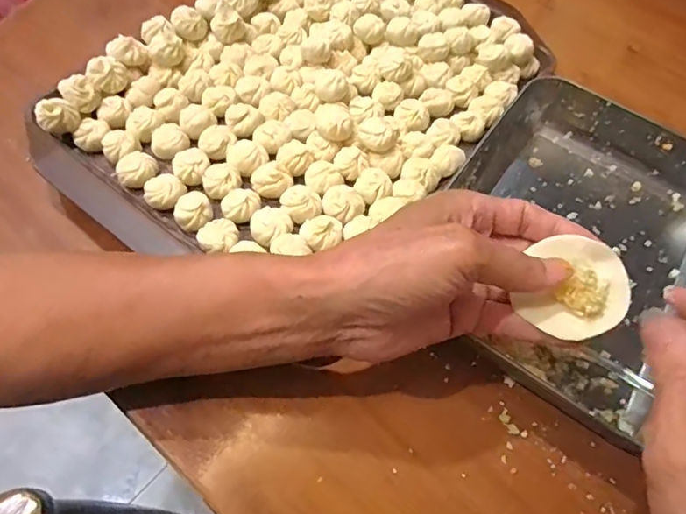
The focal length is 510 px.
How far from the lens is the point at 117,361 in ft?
0.853

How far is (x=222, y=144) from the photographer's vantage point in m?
0.386

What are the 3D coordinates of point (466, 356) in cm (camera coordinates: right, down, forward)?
(8.3, 6.6, 34.0)

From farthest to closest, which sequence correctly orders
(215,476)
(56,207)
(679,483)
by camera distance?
(56,207)
(215,476)
(679,483)

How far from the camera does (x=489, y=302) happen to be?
0.924ft

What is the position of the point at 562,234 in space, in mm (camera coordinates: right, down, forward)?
(120, -13, 275)

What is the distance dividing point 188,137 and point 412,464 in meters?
0.285

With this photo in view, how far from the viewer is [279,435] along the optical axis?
0.312m

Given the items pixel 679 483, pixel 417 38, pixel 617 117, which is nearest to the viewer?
pixel 679 483

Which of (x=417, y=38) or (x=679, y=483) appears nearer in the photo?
(x=679, y=483)

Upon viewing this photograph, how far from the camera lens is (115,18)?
49.9 cm

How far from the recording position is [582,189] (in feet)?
1.374

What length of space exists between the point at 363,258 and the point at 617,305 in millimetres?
140

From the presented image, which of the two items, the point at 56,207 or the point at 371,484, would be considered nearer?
the point at 371,484

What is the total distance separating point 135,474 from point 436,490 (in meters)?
0.936

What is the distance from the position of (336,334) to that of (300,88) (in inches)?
9.90

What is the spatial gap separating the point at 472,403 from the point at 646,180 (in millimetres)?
256

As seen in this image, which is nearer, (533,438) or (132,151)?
(533,438)

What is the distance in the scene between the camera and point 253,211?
0.360 meters

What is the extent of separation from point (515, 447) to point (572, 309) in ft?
0.340

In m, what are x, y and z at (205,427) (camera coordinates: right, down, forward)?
(-0.083, 0.103, 0.310)

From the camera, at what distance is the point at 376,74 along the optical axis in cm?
43.5

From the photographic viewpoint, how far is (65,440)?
1.052m
